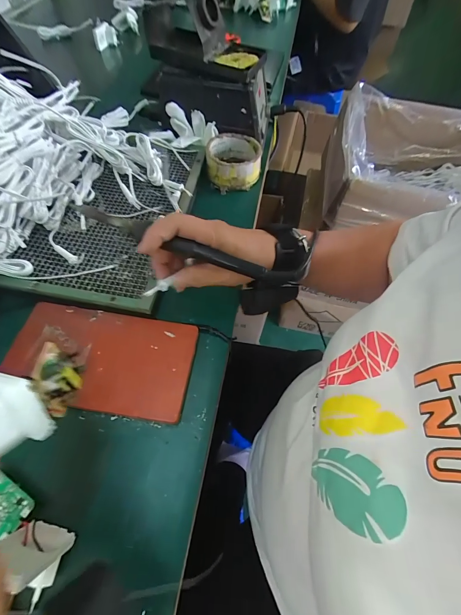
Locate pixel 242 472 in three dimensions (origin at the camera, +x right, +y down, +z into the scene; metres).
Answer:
(0.025, 0.348, 0.625)

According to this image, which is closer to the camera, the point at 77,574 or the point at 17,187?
the point at 77,574

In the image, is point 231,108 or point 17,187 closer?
point 17,187

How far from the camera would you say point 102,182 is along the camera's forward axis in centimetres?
41.4

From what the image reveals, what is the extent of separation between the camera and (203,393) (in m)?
0.297

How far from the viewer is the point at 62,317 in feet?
1.038

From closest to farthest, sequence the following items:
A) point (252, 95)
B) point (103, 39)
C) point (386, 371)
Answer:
point (386, 371)
point (252, 95)
point (103, 39)

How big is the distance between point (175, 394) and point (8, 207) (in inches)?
9.91

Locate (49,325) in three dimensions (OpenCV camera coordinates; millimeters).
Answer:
(-190, 19, 311)

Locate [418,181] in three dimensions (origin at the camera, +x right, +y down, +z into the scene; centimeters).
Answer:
(55.5, -37.3, 87.3)

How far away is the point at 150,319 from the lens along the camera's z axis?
1.057ft

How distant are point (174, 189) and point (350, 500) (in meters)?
0.387

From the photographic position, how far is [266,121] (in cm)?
52.9

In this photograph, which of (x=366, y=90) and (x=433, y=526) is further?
(x=366, y=90)

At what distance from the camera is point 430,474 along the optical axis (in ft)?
0.493

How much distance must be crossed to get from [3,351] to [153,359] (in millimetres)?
169

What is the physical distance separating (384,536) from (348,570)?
3.0cm

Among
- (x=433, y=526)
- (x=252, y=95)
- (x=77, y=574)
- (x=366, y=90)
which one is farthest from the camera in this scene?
(x=366, y=90)

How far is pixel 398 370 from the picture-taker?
0.625 feet

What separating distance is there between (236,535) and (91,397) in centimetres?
42.6

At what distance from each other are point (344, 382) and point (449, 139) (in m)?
0.954

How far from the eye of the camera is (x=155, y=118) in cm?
47.2

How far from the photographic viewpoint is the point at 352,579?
0.488 ft
